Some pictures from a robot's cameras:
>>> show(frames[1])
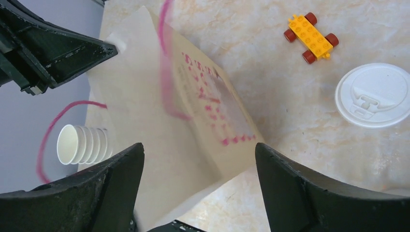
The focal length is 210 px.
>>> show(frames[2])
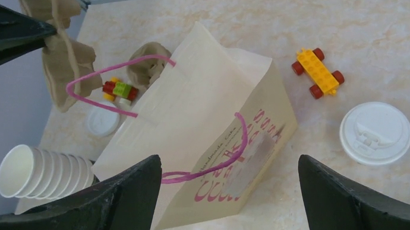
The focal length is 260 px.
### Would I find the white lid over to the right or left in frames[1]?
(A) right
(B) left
(A)

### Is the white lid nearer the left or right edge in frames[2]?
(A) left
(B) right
(B)

